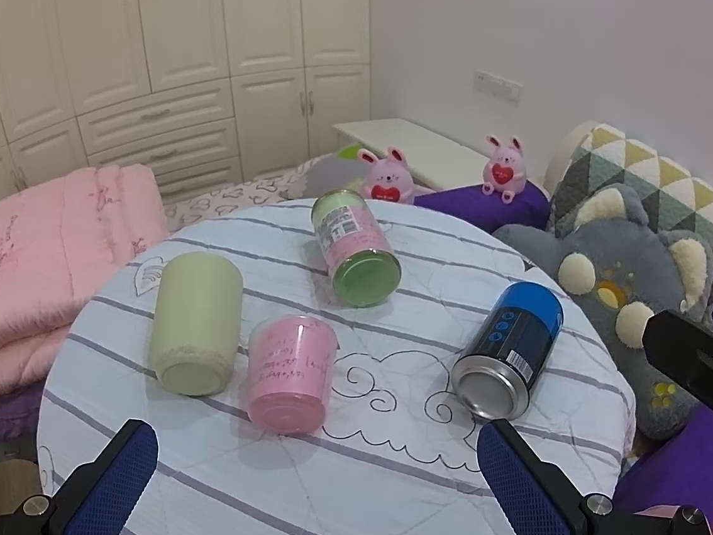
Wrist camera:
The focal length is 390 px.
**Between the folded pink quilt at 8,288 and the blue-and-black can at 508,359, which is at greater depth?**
The folded pink quilt

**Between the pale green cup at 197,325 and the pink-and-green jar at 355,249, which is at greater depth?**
The pink-and-green jar

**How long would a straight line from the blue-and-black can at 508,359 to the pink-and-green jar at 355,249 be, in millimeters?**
~167 millimeters

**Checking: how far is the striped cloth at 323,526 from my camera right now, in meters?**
~0.220 meters

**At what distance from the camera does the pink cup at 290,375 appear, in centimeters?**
~25.2 centimeters

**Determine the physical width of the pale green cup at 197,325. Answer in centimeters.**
~7.1 centimeters

